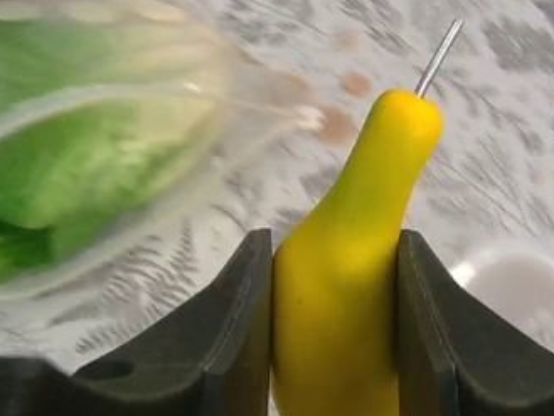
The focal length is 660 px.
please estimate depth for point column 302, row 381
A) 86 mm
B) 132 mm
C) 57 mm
B) 132 mm
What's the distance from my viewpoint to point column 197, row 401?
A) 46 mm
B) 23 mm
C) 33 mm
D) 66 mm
D) 66 mm
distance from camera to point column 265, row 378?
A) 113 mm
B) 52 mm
A) 113 mm
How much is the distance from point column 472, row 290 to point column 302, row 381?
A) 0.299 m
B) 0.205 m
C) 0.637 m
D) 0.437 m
B) 0.205 m
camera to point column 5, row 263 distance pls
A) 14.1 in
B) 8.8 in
A) 14.1 in
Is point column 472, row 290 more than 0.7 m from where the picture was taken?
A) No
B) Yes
A) No
